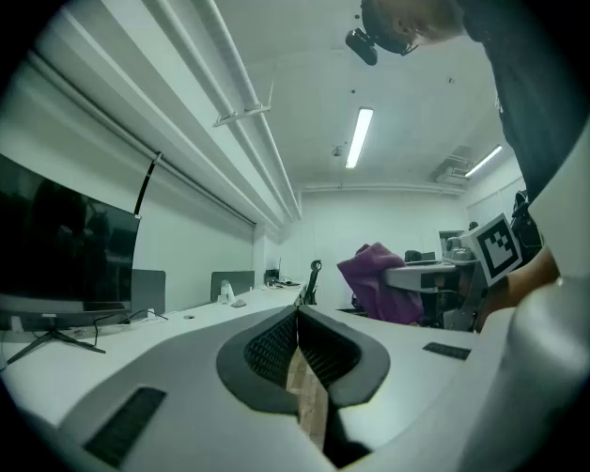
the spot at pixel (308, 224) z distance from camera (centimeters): 316
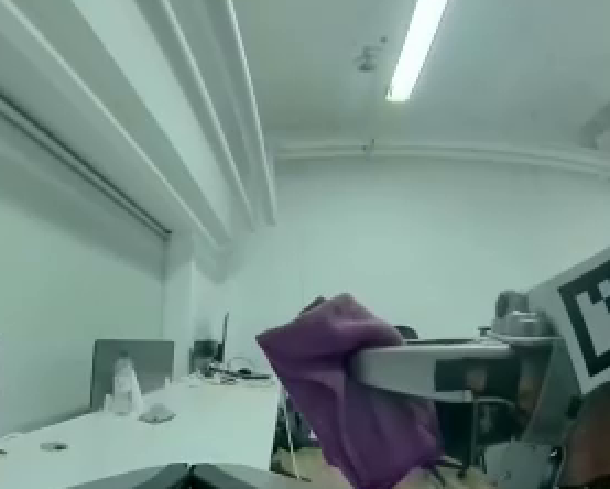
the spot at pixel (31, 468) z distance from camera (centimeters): 37
